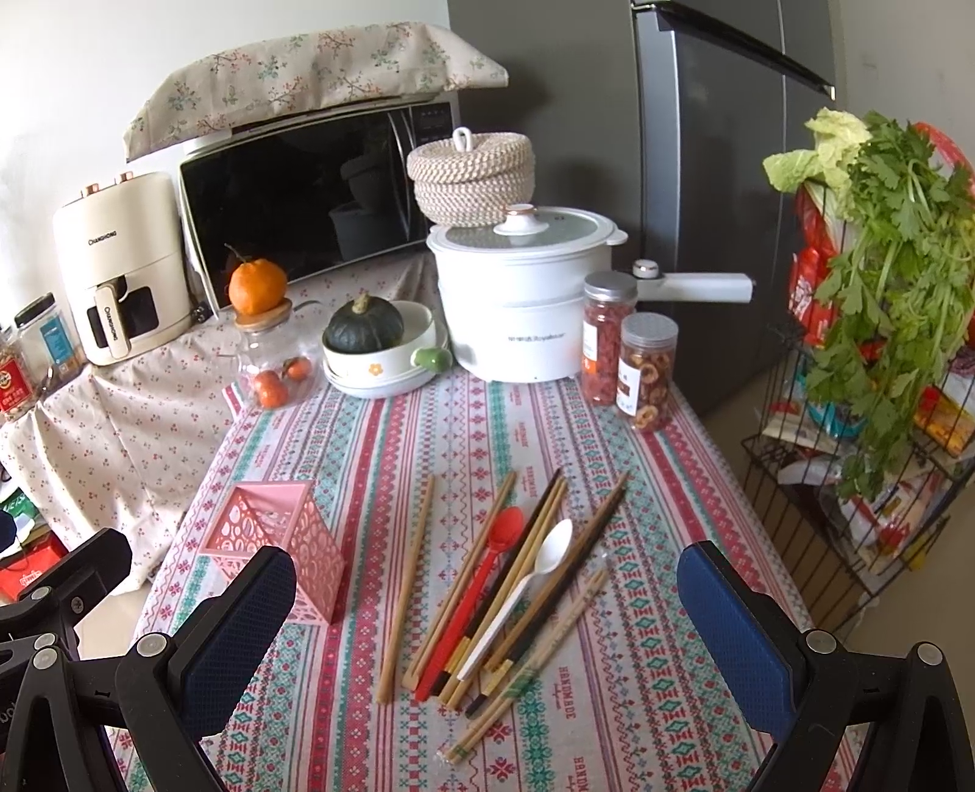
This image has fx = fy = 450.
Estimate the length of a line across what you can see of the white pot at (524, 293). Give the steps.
Actual size ~ 20.9 cm
Edge pixels: (522, 215), (551, 379)
Size in the image = sqrt((551 - 522)**2 + (379 - 215)**2) = 167 px
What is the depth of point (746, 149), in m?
0.63
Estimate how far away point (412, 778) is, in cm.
21.7
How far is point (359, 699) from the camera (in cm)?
26.9
